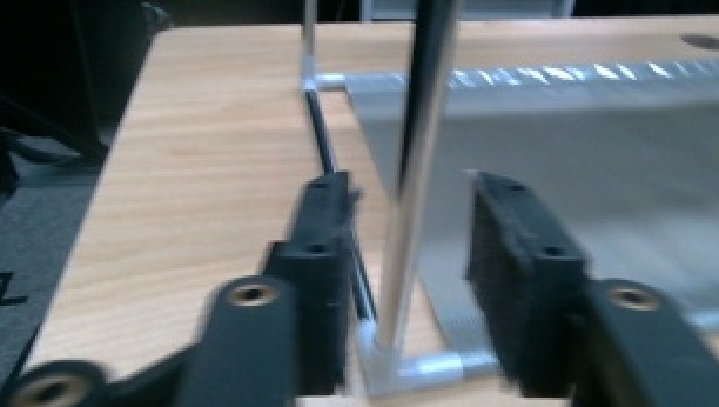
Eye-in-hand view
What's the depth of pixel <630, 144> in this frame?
About 34.1 cm.
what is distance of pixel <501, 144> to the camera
About 33.5 cm.
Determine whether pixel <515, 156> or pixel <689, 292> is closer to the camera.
Pixel <689, 292>.
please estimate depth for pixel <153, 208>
About 27.3 cm.
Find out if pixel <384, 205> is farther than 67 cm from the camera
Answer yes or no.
No.
